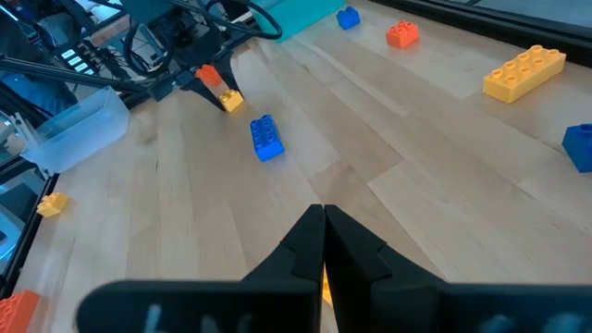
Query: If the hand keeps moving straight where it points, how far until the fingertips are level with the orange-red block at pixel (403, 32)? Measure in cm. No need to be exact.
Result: Roughly 37 centimeters
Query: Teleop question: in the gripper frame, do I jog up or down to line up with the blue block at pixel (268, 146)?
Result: Down
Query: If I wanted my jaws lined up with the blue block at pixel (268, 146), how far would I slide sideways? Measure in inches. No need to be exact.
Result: 2 inches to the left
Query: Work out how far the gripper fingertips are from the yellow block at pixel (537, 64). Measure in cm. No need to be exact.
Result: Roughly 31 centimeters
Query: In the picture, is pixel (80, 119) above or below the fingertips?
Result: Above
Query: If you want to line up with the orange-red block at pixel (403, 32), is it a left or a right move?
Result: Right
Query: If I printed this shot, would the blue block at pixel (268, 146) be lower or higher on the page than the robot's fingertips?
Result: Higher
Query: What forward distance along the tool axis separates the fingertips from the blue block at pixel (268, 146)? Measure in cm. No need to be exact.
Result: Roughly 26 centimeters
